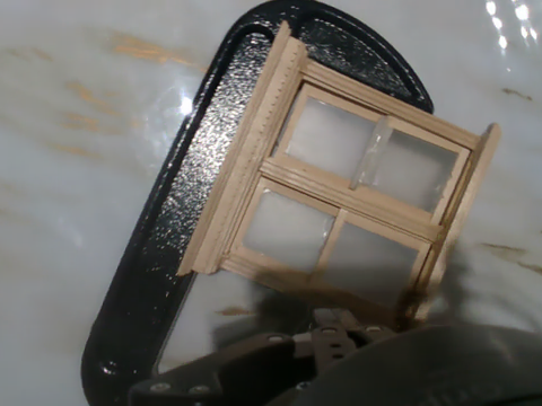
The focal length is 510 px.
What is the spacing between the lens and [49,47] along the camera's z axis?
32.0 centimetres

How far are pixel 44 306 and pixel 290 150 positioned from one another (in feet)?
0.608

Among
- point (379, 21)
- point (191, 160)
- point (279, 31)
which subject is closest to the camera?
point (279, 31)

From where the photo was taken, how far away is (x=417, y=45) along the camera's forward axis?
13.58 inches

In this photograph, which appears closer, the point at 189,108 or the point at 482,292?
the point at 189,108

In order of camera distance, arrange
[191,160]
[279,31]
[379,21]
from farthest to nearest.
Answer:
[379,21]
[191,160]
[279,31]

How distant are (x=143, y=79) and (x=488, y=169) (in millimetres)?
236

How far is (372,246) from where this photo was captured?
328 millimetres

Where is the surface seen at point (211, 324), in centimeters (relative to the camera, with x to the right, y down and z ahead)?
(-3.9, 7.9, 33.0)

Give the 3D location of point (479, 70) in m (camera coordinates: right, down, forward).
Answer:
(0.138, -0.088, 0.350)

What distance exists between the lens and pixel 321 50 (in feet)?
1.065

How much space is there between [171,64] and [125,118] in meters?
0.046

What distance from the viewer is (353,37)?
1.066 ft

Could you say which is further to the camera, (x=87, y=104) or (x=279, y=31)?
(x=87, y=104)

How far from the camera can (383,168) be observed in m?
0.329

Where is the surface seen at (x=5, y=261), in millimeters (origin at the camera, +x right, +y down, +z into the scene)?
(-169, 37, 317)

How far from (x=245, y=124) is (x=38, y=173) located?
0.137 meters

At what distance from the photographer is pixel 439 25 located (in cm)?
34.6

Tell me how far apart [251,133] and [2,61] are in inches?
6.52

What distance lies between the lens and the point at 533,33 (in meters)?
0.353

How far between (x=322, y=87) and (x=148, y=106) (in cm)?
11.2

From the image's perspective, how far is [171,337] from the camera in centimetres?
32.8

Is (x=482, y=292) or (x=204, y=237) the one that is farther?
(x=482, y=292)
